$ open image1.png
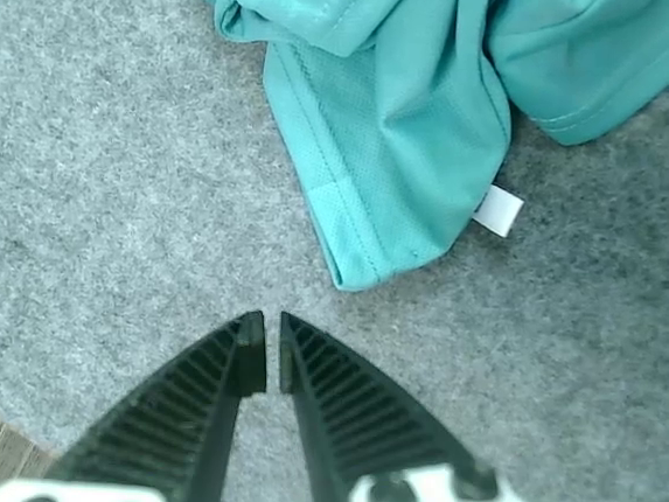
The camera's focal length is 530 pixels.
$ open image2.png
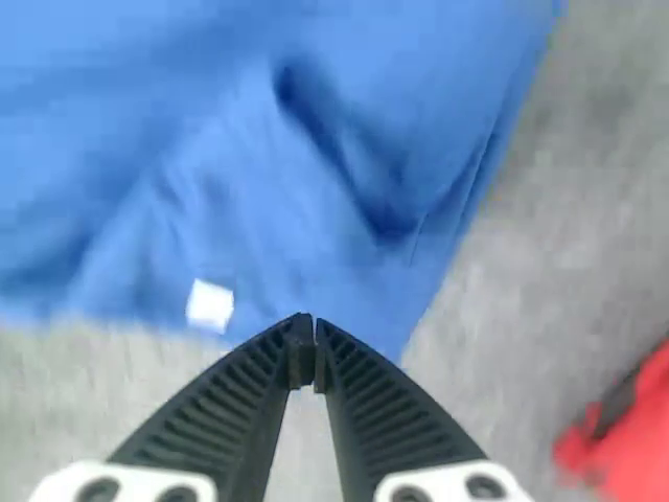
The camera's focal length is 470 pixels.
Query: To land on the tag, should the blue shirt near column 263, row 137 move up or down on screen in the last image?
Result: down
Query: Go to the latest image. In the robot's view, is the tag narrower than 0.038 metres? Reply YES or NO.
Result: YES.
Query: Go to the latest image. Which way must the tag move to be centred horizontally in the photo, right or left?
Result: right
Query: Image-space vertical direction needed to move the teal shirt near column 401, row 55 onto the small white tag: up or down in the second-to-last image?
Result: down
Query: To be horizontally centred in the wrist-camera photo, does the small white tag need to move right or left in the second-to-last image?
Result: left
